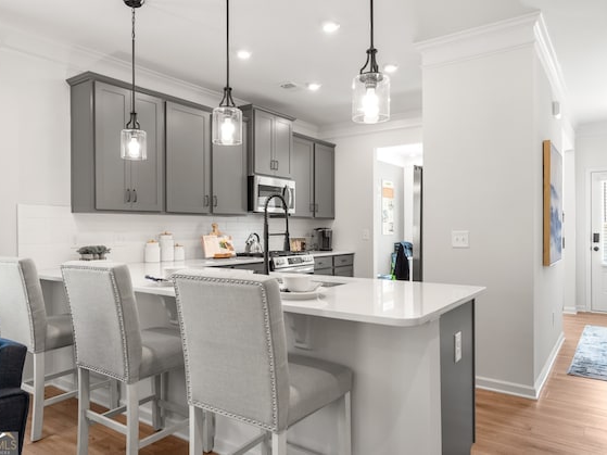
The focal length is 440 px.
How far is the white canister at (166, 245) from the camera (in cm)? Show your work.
Opposite edges: (165, 231), (168, 261)
Real size: about 28.4 cm
Apparent size = sqrt((168 - 165)^2 + (261 - 231)^2) = 30 px
Depth = focal length * real size / apparent size = 440 * 28.4 / 30 = 416.5 cm
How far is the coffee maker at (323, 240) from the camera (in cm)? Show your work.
Opposite edges: (323, 227), (323, 251)
Real size: about 33.4 cm
Apparent size = 251 - 227 = 24 px
Depth = focal length * real size / apparent size = 440 * 33.4 / 24 = 612.3 cm
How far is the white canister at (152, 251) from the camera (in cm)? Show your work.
Opposite edges: (152, 239), (152, 263)
Real size: about 21.5 cm
Apparent size = 263 - 239 = 24 px
Depth = focal length * real size / apparent size = 440 * 21.5 / 24 = 394.2 cm
